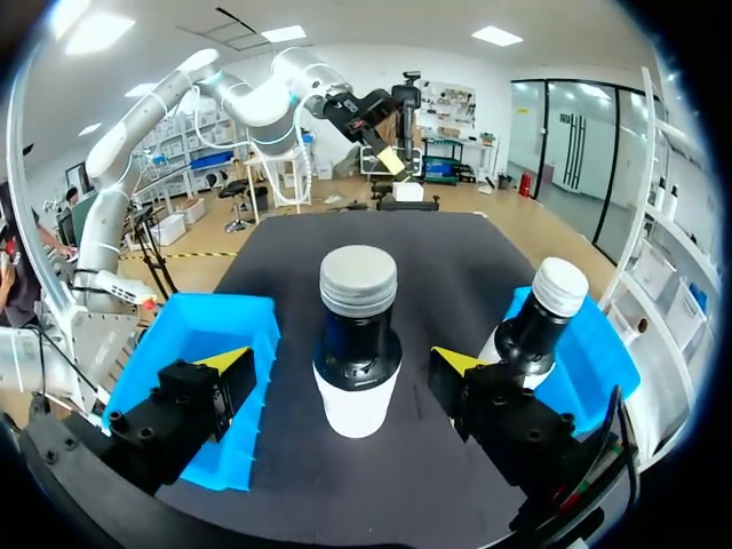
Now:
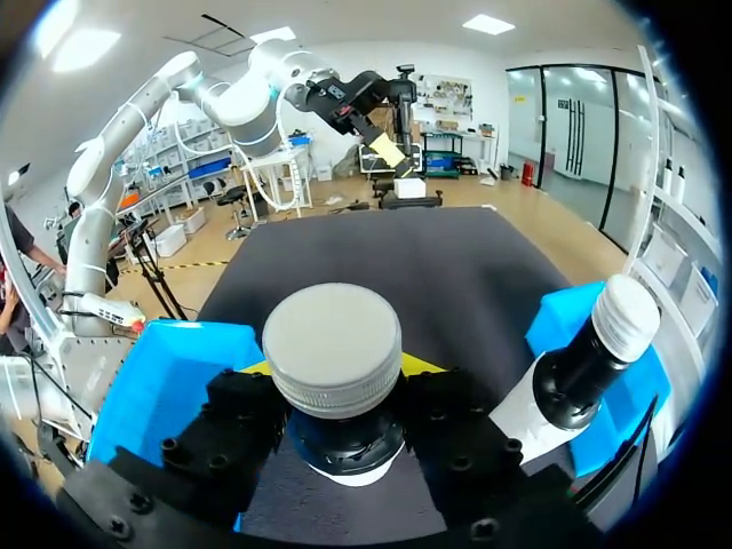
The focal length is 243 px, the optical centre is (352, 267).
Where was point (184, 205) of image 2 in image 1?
[185, 195]
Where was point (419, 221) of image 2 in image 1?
[414, 222]
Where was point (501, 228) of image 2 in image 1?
[489, 233]
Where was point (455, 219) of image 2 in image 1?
[448, 222]
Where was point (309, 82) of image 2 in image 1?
[328, 95]
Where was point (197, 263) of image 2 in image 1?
[195, 253]
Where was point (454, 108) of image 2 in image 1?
[457, 115]
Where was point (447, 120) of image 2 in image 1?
[449, 127]
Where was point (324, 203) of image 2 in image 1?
[323, 201]
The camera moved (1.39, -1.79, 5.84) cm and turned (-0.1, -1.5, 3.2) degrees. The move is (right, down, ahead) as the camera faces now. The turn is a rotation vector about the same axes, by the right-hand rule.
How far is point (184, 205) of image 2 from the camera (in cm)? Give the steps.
Match in image 1: (185, 195)
Lens distortion: too large to triangulate
Depth by eye: about 383.7 cm
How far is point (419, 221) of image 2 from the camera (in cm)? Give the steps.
Match in image 1: (414, 222)
Lens distortion: small
Corrected for the turn = (414, 222) rotated by (0.1, 1.5, -3.2) degrees = (418, 218)
Parallax in y = 218 - 221 = -3 px, too small to triangulate
Depth by eye: about 55.7 cm
